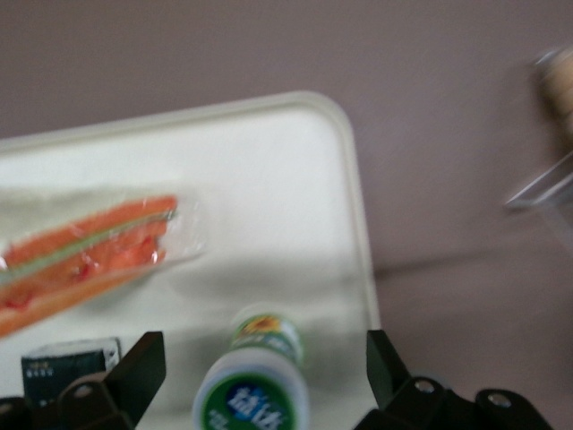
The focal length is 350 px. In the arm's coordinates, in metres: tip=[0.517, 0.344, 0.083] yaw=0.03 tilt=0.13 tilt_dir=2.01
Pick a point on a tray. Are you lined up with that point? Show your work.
Tray: at (295, 188)
Where the gripper would land: (284, 290)
Gap right in the image ≈ 0.009 m
Gap up in the image ≈ 0.072 m
Image right, in the arm's axes = (cos(yaw), sin(yaw)) = (cos(0.03), sin(0.03)) = (1.000, 0.030)
Image up, in the arm's axes = (-sin(yaw), cos(yaw)) = (-0.030, 1.000)
Move = gap right × image right + gap up × image up = 0.009 × (1.000, 0.030) + 0.072 × (-0.030, 1.000) = (0.007, 0.072) m
Target = tip + move = (0.517, 0.344) + (0.007, 0.072) = (0.524, 0.416) m
Distance to move = √(0.007² + 0.072²) = 0.072 m
Lined up (within 0.02 m)? 0.072 ≥ 0.02, so no
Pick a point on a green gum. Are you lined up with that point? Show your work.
Green gum: at (255, 381)
Where the gripper would land: (284, 290)
Gap right in the image ≈ -0.007 m
Gap up in the image ≈ -0.021 m
Image right, in the arm's axes = (cos(yaw), sin(yaw)) = (cos(0.03), sin(0.03)) = (1.000, 0.030)
Image up, in the arm's axes = (-sin(yaw), cos(yaw)) = (-0.030, 1.000)
Move = gap right × image right + gap up × image up = -0.007 × (1.000, 0.030) + (-0.021) × (-0.030, 1.000) = (-0.006, -0.021) m
Target = tip + move = (0.517, 0.344) + (-0.006, -0.021) = (0.511, 0.323) m
Distance to move = √((-0.006)² + (-0.021)²) = 0.022 m
Lined up (within 0.02 m)? 0.022 ≥ 0.02, so no
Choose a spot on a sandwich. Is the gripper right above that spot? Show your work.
Sandwich: at (85, 251)
Where the gripper would land: (284, 290)
Gap right in the image ≈ -0.099 m
Gap up in the image ≈ 0.037 m
Image right, in the arm's axes = (cos(yaw), sin(yaw)) = (cos(0.03), sin(0.03)) = (1.000, 0.030)
Image up, in the arm's axes = (-sin(yaw), cos(yaw)) = (-0.030, 1.000)
Move = gap right × image right + gap up × image up = -0.099 × (1.000, 0.030) + 0.037 × (-0.030, 1.000) = (-0.100, 0.034) m
Target = tip + move = (0.517, 0.344) + (-0.100, 0.034) = (0.417, 0.378) m
Distance to move = √((-0.100)² + 0.034²) = 0.106 m
Lined up (within 0.02 m)? 0.106 ≥ 0.02, so no
